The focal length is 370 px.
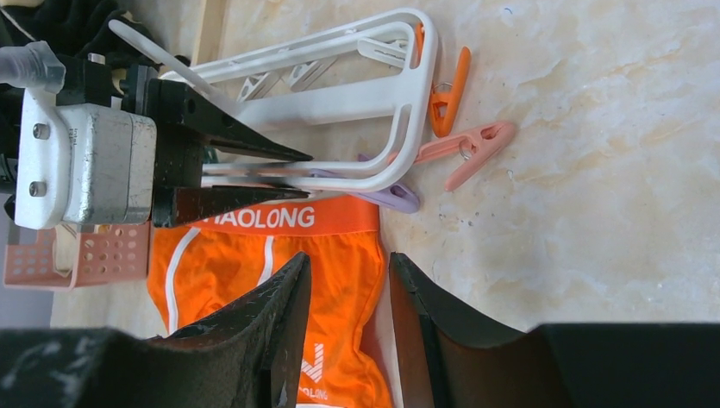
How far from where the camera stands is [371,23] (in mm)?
276

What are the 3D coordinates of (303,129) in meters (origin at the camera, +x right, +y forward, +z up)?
(-0.052, 0.341, 0.068)

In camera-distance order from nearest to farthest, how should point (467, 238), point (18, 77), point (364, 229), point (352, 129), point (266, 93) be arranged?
point (18, 77)
point (467, 238)
point (364, 229)
point (352, 129)
point (266, 93)

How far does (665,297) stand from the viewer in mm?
182

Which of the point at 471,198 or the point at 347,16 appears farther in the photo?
the point at 347,16

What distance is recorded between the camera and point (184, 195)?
19.3 centimetres

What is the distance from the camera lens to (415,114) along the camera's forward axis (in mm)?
229

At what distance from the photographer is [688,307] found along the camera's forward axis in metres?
0.18

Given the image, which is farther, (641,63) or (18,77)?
(641,63)

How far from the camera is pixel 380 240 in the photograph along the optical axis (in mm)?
280

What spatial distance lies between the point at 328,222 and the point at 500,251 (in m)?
0.13

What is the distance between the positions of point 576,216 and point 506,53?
0.371ft

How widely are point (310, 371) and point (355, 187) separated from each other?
0.16 meters

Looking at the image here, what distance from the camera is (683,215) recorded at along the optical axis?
18.1 cm

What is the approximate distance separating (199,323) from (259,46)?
374 mm

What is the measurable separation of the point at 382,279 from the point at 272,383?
0.617 ft

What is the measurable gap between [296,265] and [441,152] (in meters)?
0.14

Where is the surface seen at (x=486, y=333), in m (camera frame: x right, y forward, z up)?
(0.024, 0.070, -0.024)

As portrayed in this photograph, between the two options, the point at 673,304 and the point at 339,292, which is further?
the point at 339,292

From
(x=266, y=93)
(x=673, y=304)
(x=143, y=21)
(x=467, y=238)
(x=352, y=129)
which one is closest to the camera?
(x=673, y=304)

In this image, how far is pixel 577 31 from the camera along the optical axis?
0.22 m

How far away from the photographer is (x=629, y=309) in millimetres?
189

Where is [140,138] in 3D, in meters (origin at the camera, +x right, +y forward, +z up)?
(-0.083, 0.140, 0.025)
